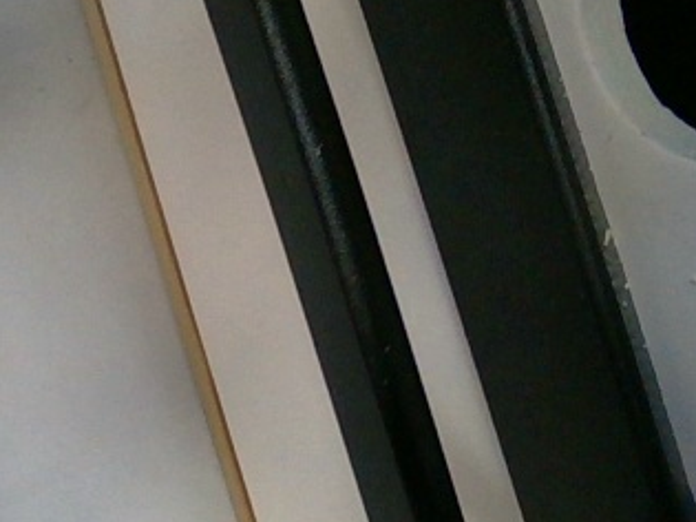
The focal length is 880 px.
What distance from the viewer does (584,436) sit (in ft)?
0.394

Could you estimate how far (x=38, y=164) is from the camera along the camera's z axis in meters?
0.250

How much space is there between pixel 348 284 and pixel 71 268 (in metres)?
0.166

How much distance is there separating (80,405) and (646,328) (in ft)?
0.577

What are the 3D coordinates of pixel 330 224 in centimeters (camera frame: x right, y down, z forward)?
(-0.2, -0.4, 10.6)

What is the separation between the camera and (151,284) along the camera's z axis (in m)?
0.262

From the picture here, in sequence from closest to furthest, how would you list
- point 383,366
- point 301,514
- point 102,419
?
1. point 383,366
2. point 301,514
3. point 102,419

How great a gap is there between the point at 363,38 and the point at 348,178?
4.1 centimetres

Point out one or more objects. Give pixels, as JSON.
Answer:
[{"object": "handle", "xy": [509, 341]}]

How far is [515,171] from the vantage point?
11.9cm

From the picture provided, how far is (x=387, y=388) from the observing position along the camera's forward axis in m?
0.105

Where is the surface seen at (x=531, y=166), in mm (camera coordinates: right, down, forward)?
(23, -12, 117)

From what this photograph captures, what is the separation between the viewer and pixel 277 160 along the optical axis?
11.1 cm

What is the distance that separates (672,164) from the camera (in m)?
0.107

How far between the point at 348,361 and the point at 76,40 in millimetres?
191

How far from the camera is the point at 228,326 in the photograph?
9.21 inches

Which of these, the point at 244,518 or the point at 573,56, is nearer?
the point at 573,56

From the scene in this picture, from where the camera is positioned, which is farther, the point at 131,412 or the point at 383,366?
the point at 131,412
